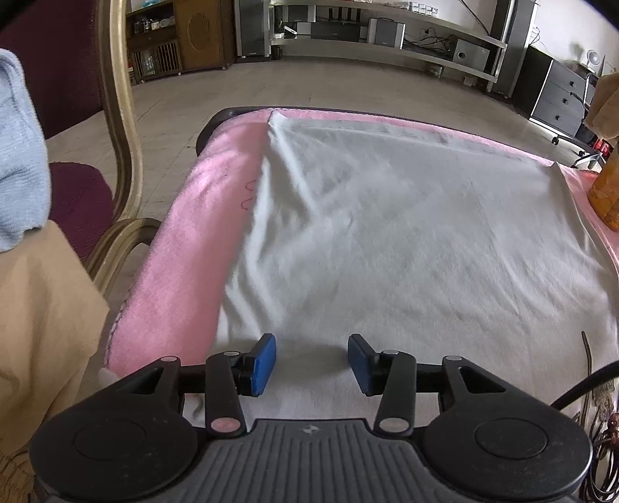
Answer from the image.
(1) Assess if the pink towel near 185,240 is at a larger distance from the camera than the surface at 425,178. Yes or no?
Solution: No.
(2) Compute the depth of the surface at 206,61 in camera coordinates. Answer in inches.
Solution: 60.0
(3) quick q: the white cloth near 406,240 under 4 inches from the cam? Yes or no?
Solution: No.
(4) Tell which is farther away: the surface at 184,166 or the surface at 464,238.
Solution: surface at 184,166
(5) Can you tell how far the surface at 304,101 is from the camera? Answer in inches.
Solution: 47.4
